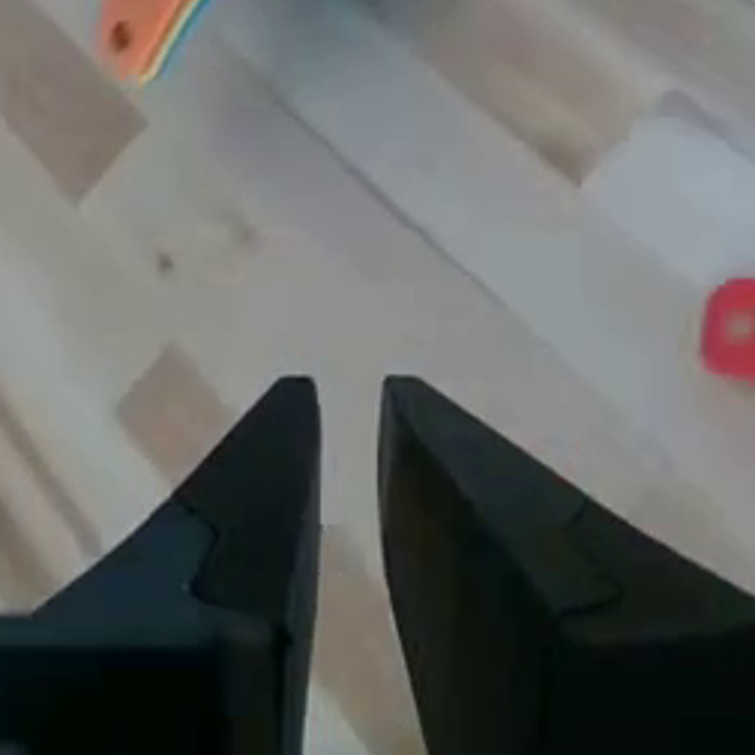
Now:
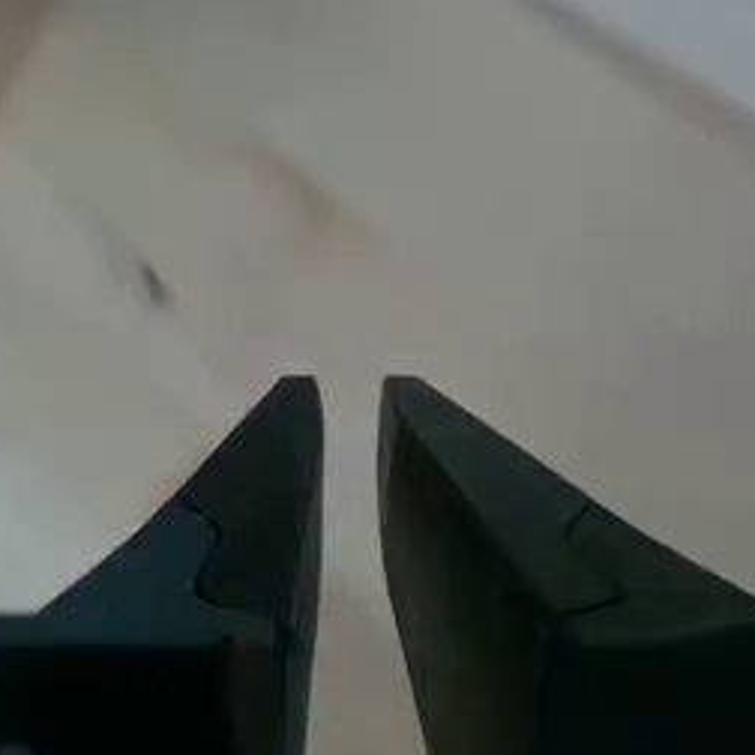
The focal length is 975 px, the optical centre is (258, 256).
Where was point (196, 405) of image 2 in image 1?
[170, 314]
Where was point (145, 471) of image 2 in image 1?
[139, 345]
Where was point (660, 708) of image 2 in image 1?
on the gripper
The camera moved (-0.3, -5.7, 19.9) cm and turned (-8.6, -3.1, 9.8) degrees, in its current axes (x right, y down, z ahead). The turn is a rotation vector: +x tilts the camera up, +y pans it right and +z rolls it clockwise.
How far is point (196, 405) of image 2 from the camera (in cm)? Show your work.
Same point in image 1: (170, 314)
Lens distortion: small
Corrected for the turn = (170, 314) rotated by (8.6, 3.1, -9.8) degrees = (221, 178)
Parallax in y = 178 - 405 = -227 px
Pixels from centre = 178 - 256 = -78 px
Depth = (focal length × move down - pixels from centre × move ahead) / parallax = (975 × (-5.7) - (-78) × 19.9) / (-227) = (-5557.5 - (-1552.2)) / (-227) = -4005.3 / (-227) = 17.6 cm
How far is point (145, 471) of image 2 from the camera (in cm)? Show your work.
Same point in image 1: (139, 345)
Lens distortion: small
Corrected for the turn = (139, 345) rotated by (8.6, 3.1, -9.8) degrees = (197, 213)
Parallax in y = 213 - 471 = -258 px
Pixels from centre = 213 - 256 = -43 px
Depth = (focal length × move down - pixels from centre × move ahead) / parallax = (975 × (-5.7) - (-43) × 19.9) / (-258) = (-5557.5 - (-855.7)) / (-258) = -4701.8 / (-258) = 18.2 cm
